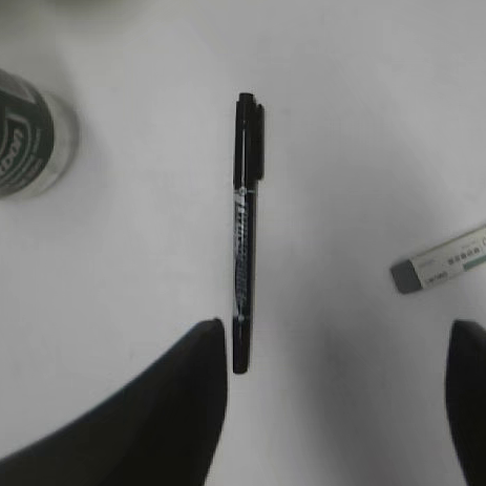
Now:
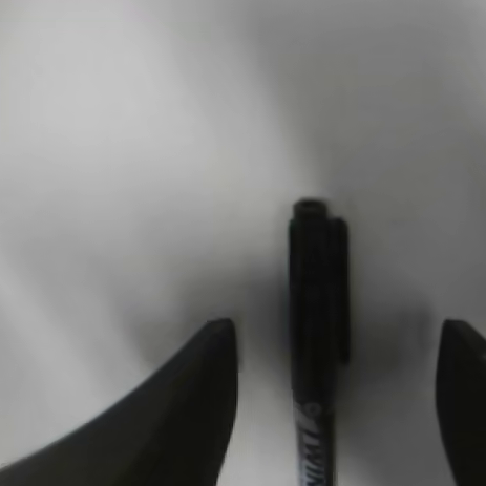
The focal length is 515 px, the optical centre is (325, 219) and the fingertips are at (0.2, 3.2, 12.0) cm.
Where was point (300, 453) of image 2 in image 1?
[235, 219]
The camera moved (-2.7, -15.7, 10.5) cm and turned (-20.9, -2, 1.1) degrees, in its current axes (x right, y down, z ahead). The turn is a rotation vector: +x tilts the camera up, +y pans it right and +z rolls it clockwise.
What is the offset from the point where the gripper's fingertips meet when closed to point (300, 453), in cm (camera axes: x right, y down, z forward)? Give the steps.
In image 1: (235, 219)
Lens distortion: small
With the camera's turn undone = (235, 219) rotated by (20.9, 2, -1.1) degrees = (246, 25)
Parallax in y = 25 − 453 = -428 px
Pixels from centre = 25 − 219 = -194 px
Depth = (focal length × move down − pixels from centre × move ahead) / parallax = (515 × (-15.7) − (-194) × 10.5) / (-428) = (-8085.5 − (-2037)) / (-428) = -6048.5 / (-428) = 14.1 cm
Right of the camera = (x − centre x) × depth / focal length = (300 − 325) × 14.1 / 515 = -0.7 cm
Down from the camera = (y − centre y) × depth / focal length = (453 − 219) × 14.1 / 515 = 6.4 cm
Offset = (right, down, depth) − fingertips = (-0.7, 6.4, 14.1) − (0.2, 3.2, 12.0) = (-0.9, 3.2, 2.1) cm
Is that point where the fingertips would close? no
